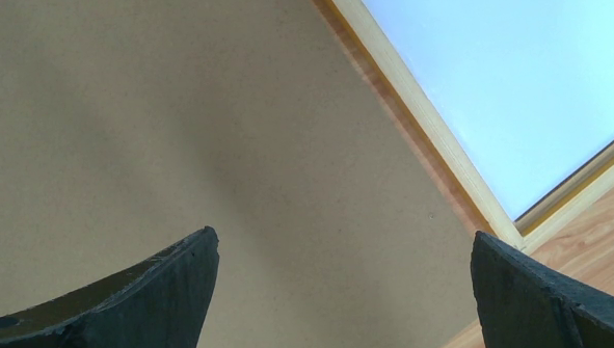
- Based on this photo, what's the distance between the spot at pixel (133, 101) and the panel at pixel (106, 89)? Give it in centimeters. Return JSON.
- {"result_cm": 1.7}
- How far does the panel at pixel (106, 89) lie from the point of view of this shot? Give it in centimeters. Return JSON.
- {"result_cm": 28.6}
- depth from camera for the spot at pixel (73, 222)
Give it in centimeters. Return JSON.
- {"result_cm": 29.9}
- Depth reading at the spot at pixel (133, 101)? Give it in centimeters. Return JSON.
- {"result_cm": 28.9}
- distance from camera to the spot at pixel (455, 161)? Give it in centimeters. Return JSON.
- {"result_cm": 29.6}
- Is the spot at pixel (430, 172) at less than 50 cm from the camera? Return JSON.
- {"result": true}
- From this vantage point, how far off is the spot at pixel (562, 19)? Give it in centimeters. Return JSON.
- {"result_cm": 29.6}
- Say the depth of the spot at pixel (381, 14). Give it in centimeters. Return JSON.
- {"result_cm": 28.5}
